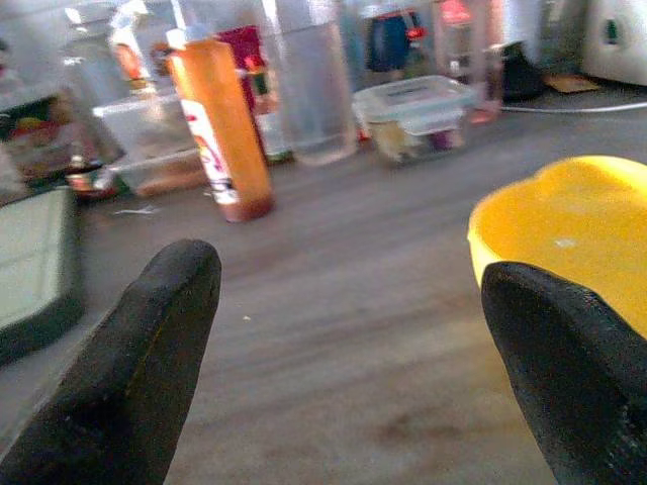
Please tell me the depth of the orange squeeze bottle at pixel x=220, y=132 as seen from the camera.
361 millimeters.
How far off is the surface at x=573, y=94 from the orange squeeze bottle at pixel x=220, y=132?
456 millimeters.
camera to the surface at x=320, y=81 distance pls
473 millimeters.
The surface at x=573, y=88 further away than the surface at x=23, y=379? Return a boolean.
True
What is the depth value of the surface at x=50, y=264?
372 millimeters.
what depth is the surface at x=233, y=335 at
261 millimeters.
